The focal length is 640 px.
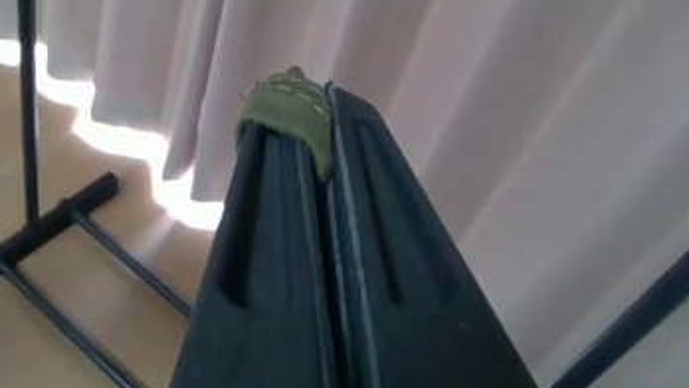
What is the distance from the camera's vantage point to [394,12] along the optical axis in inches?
31.63

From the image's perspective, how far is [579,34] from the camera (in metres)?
0.746

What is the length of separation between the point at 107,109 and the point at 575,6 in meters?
0.784

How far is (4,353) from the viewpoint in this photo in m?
0.904

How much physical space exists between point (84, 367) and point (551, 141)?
718 millimetres

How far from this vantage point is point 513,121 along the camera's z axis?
0.845 metres

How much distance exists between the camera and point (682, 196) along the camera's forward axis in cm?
82.6

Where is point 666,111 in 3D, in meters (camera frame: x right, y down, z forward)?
(0.360, -0.095, 0.772)

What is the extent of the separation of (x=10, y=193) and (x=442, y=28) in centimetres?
77.3

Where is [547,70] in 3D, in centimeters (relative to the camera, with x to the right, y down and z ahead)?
(23.6, -14.7, 78.5)

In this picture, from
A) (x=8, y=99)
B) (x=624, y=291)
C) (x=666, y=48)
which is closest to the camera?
(x=666, y=48)

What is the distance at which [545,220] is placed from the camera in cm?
93.3

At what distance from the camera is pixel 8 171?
1.094m

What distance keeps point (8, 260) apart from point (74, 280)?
0.109 m

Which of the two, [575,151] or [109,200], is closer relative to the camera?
[575,151]

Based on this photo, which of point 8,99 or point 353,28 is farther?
point 8,99

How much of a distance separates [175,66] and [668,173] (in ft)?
2.351

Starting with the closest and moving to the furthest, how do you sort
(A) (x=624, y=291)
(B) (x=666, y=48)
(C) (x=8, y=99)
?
1. (B) (x=666, y=48)
2. (A) (x=624, y=291)
3. (C) (x=8, y=99)

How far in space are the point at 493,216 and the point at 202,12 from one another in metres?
0.513

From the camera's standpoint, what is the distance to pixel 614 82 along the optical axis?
77.0 centimetres

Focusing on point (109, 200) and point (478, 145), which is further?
point (109, 200)

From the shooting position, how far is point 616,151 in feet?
2.707

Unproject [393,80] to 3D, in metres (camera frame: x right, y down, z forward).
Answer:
(0.064, -0.154, 0.882)
